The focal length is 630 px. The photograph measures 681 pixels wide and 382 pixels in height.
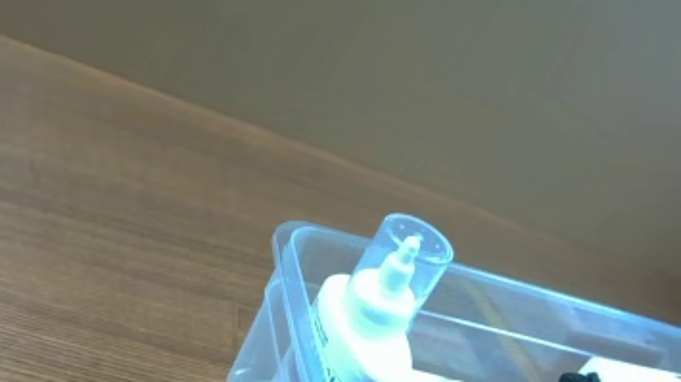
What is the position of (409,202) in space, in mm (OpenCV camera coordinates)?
(67, 11, 643)

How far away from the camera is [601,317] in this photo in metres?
0.388

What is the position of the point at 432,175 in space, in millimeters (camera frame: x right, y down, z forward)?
(96, -17, 691)

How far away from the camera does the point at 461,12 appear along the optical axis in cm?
59.1

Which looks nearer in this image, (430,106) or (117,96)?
(117,96)

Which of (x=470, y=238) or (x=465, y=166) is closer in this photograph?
(x=470, y=238)

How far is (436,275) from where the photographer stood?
0.804 ft

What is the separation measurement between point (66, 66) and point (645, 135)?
0.590 meters

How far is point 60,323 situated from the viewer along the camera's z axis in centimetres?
30.4

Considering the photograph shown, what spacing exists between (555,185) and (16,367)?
1.954ft

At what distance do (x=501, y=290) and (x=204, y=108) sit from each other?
0.356 m

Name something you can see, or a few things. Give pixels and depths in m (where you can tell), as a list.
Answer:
- container (281, 356)
- bottle (376, 315): 0.246 m

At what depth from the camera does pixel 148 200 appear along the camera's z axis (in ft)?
1.414

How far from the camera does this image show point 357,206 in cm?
58.0

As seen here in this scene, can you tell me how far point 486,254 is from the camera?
0.628m

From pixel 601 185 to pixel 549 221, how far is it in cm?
6.7

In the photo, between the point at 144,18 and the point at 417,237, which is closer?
the point at 417,237

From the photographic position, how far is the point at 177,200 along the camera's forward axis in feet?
1.472
